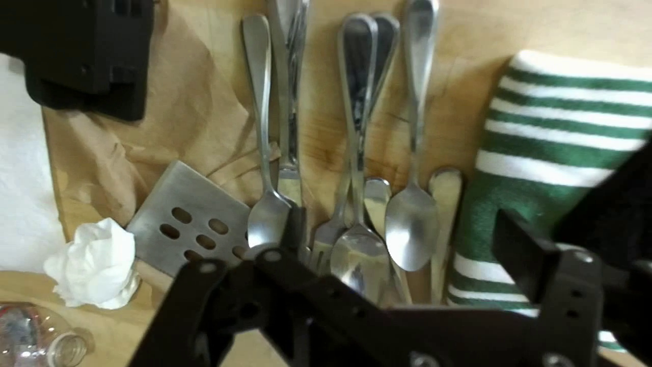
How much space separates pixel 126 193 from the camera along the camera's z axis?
258mm

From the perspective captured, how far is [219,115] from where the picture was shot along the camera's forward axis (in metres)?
0.241

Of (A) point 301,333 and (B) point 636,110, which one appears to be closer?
(A) point 301,333

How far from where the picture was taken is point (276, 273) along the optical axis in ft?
0.352

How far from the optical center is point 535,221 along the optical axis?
221 mm

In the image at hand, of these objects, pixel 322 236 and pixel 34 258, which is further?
pixel 34 258

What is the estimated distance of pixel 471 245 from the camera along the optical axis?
232mm

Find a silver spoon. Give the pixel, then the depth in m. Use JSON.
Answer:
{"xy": [412, 230], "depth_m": 0.248}

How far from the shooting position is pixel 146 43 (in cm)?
23.1

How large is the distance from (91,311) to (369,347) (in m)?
0.340

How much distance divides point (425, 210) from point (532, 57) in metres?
0.106

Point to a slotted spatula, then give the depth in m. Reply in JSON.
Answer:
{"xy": [195, 218], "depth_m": 0.261}

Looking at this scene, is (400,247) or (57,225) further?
(57,225)

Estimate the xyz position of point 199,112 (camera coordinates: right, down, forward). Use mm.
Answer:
(-84, -47, 244)

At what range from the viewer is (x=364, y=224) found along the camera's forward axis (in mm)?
253

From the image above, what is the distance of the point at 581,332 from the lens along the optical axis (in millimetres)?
78

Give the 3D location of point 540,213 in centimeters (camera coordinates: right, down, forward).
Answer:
(12.4, 1.7, 21.8)

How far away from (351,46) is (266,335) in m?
0.166

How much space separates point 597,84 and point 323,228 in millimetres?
178

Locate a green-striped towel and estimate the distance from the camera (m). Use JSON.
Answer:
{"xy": [549, 168], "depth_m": 0.207}
